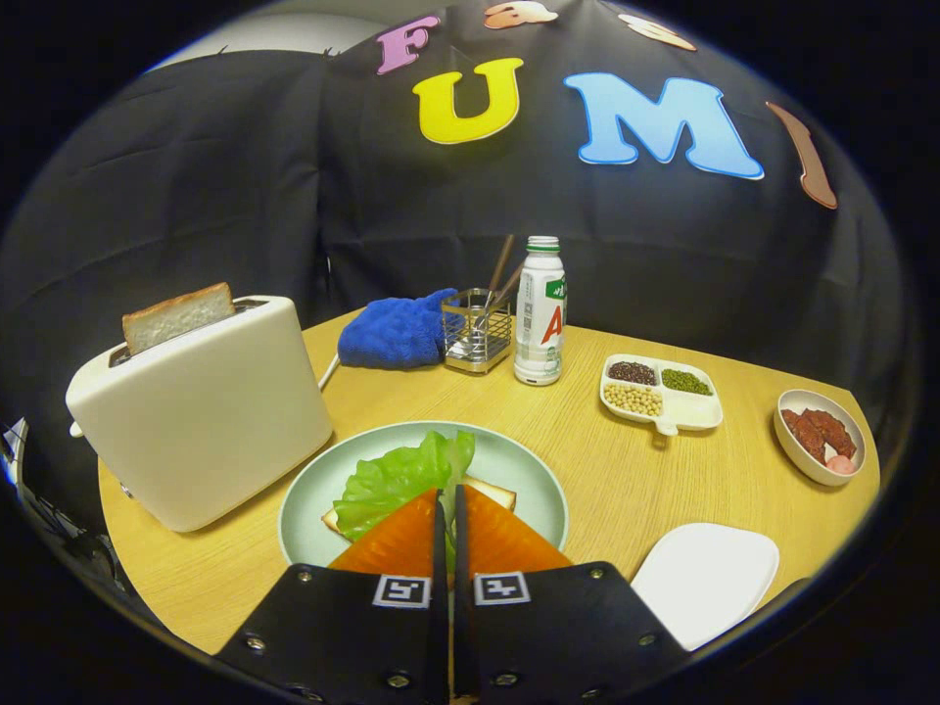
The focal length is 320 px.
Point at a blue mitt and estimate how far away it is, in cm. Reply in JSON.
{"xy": [396, 333], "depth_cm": 45.3}
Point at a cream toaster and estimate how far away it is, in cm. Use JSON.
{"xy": [208, 421], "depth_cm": 17.8}
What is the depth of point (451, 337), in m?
0.453
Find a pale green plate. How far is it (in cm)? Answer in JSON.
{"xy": [545, 480], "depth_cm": 21.9}
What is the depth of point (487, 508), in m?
0.122
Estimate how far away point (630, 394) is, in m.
0.340
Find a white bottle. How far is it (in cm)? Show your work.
Location: (540, 313)
Edge pixels: (516, 309), (564, 311)
Apparent size = √((564 − 516)² + (311 − 309)²) = 48 px
True size ≈ 5.8 cm
Depth = focal length × true size / apparent size = 320 × 5.8 / 48 = 38.7 cm
